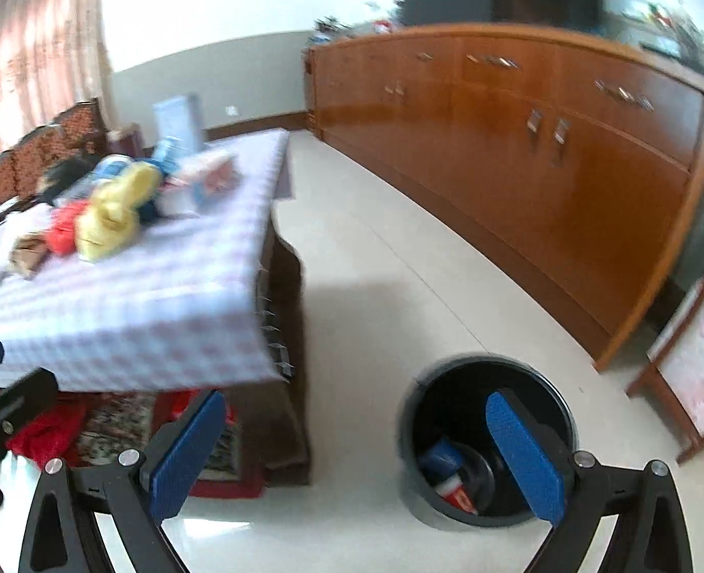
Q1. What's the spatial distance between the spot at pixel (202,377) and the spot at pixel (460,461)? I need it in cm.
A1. It's about 43.6 cm.

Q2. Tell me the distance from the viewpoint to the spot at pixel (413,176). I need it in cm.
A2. About 127.6 cm.

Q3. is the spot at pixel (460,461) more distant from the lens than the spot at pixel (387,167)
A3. No.

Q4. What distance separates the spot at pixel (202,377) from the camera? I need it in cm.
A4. Estimated at 23.7 cm.

